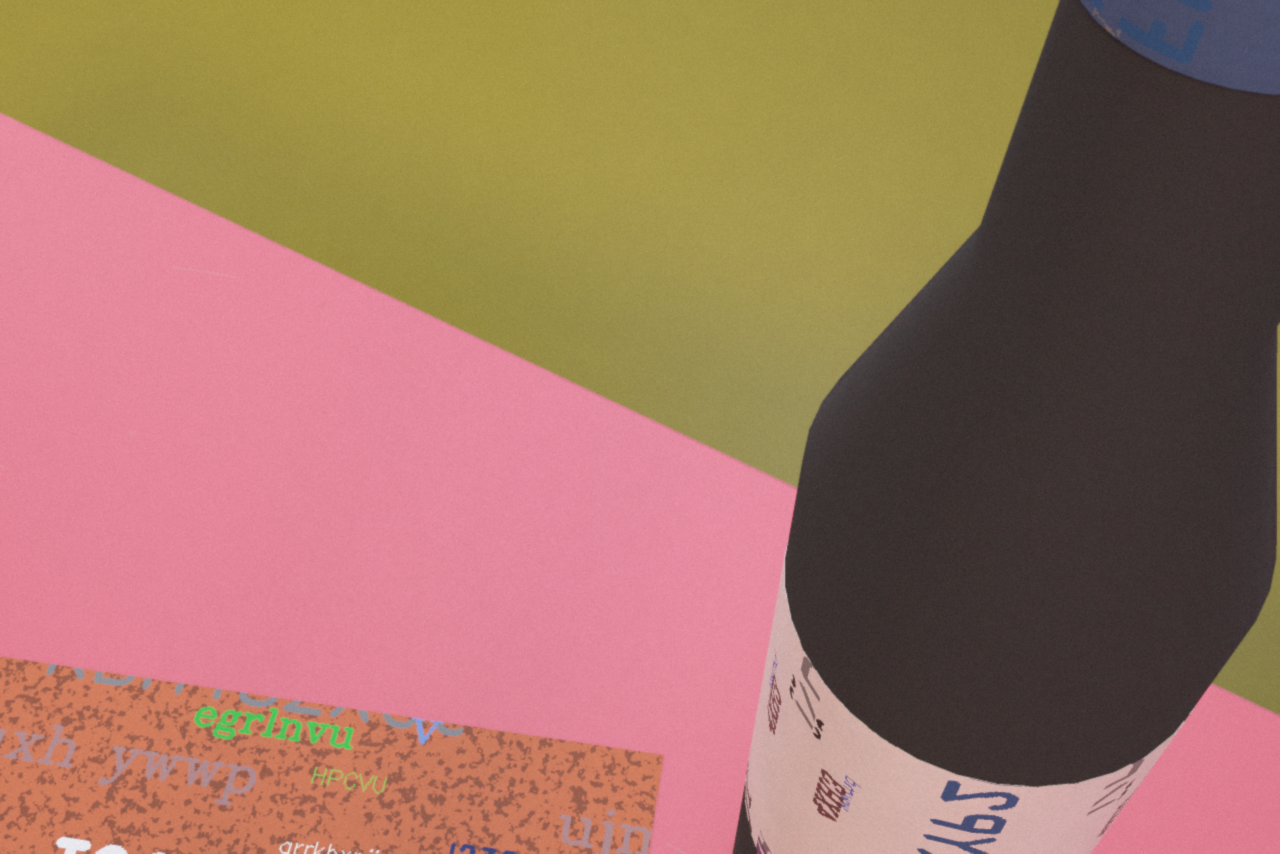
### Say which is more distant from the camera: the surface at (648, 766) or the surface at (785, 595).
surface at (648, 766)

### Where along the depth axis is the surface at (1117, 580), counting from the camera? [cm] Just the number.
15.3

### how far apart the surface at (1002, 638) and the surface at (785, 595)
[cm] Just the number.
4.4

